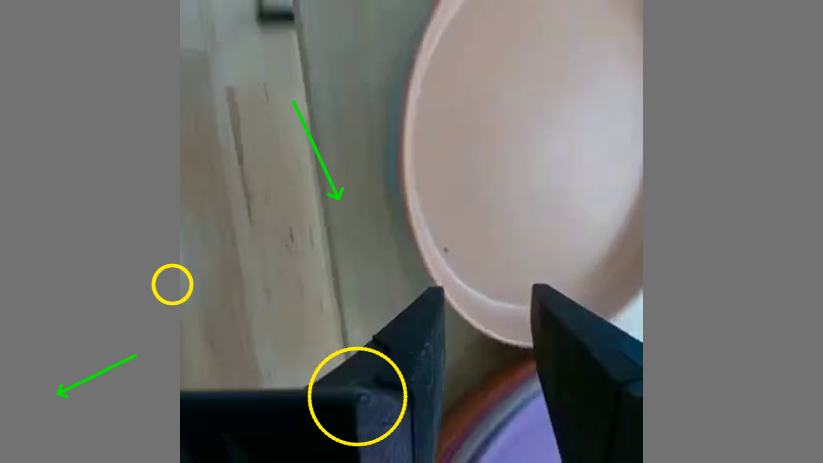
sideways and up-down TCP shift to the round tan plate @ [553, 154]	Right: 0.041m / up: 0.019m
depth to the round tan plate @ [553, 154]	0.210m
